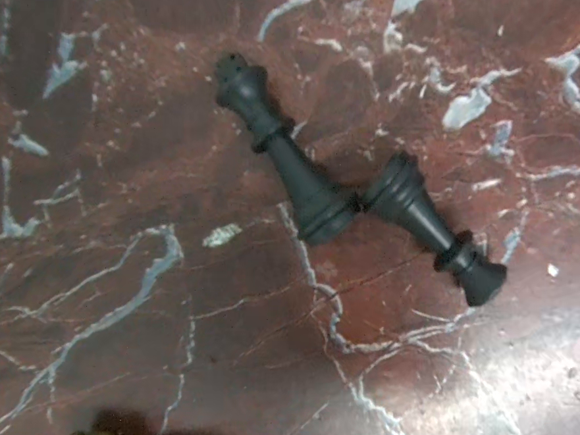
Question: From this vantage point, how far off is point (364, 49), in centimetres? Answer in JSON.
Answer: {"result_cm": 12}

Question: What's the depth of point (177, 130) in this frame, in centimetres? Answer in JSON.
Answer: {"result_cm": 13}

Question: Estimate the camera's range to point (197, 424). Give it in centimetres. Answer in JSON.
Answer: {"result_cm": 14}

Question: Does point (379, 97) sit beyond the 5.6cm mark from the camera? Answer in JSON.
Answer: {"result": true}

